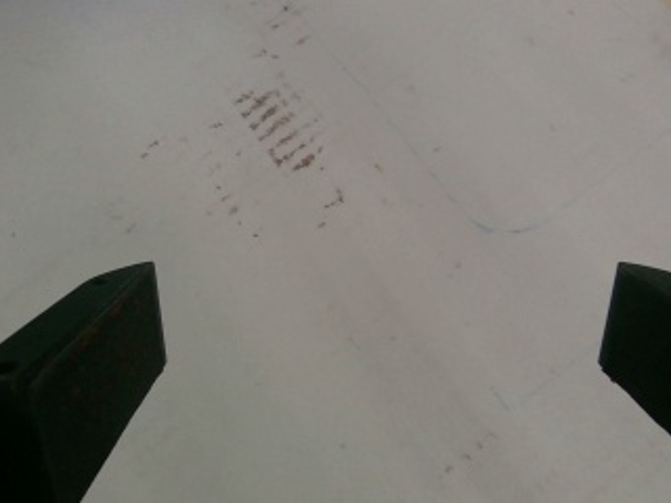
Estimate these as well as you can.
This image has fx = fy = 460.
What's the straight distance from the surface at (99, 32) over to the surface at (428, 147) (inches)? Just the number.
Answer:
10.2
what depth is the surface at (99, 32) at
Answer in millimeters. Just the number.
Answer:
337
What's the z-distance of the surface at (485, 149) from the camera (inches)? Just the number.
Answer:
11.3
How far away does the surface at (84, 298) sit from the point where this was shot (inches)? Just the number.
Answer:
3.0
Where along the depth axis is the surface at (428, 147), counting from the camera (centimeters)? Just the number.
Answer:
29.1
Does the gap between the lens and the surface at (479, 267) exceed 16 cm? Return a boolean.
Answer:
true
